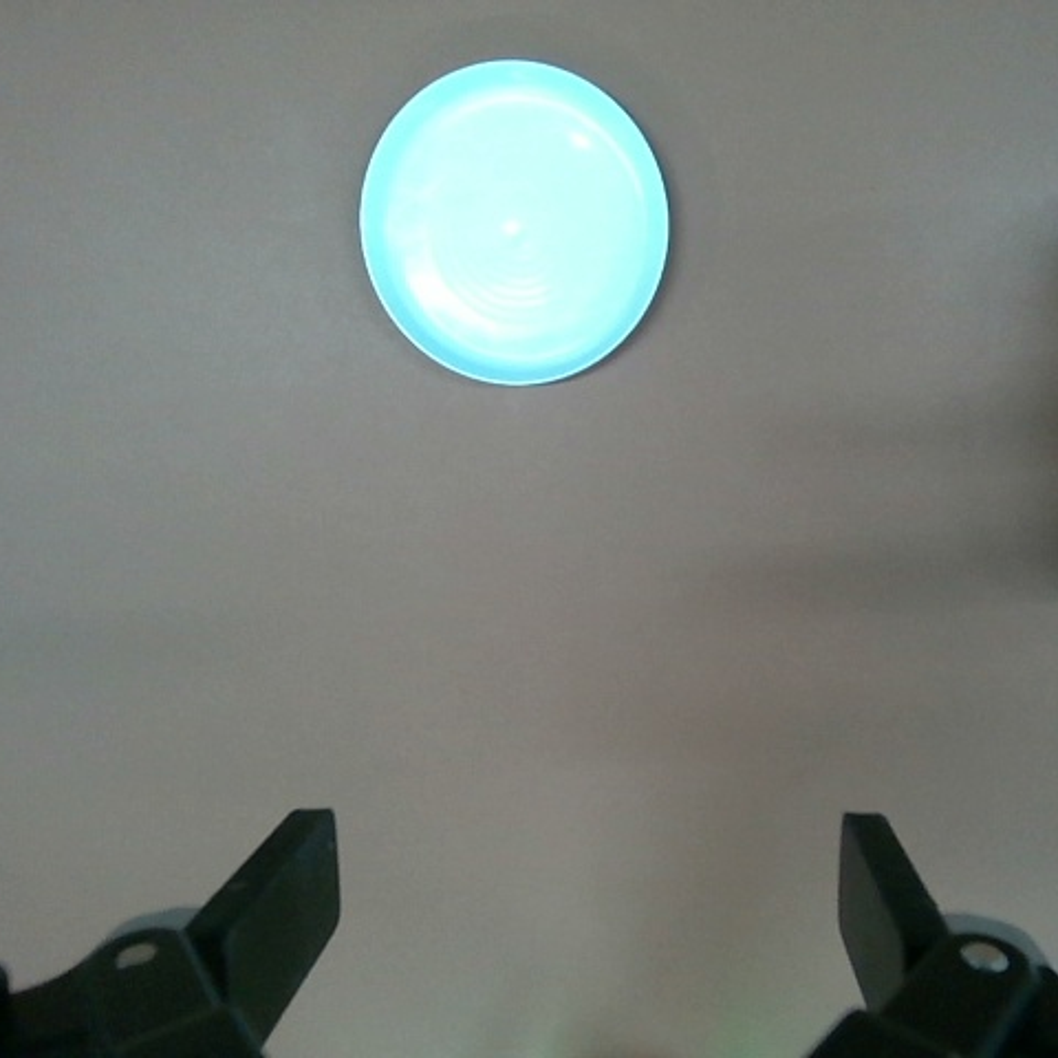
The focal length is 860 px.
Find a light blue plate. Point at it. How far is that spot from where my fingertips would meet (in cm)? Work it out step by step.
Where the fingertips would meet: pixel (588, 861), depth ≈ 16.4 cm
Light blue plate: pixel (514, 203), depth ≈ 51.8 cm
Ahead = object depth - fingertip depth = 51.8 - 16.4 = 35.4 cm
Right of the fingertips ≈ -6.7 cm
Down from the fingertips ≈ -26.5 cm
Straight-line distance = sqrt(ahead^2 + right^2 + down^2) = sqrt(35.4^2 + (-6.7)^2 + (-26.5)^2) = 44.7 cm
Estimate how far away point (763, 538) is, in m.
0.566
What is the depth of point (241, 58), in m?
0.508
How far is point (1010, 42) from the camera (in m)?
0.500
